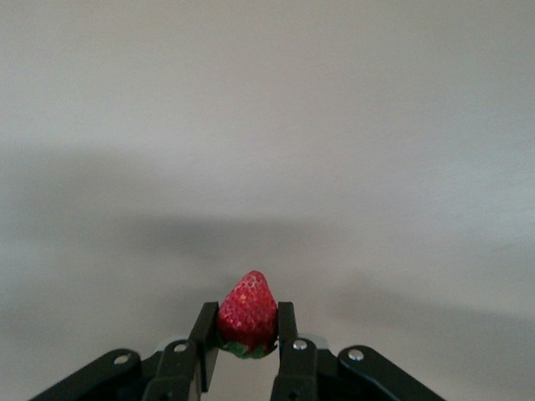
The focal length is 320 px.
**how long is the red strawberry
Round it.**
That's around 4 cm.

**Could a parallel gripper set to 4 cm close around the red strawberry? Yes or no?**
yes

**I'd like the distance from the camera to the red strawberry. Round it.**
Depth: 14 cm.

